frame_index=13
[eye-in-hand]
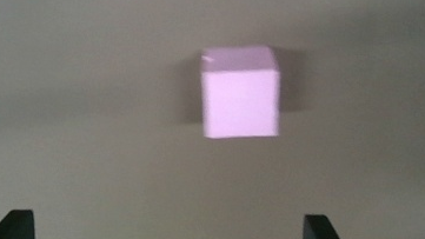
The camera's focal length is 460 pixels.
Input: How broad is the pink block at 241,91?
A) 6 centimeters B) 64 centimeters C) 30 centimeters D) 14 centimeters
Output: A)
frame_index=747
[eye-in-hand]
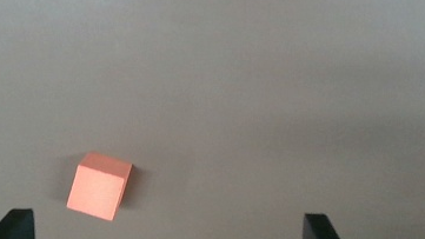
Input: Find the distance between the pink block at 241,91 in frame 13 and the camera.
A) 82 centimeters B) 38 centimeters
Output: B)
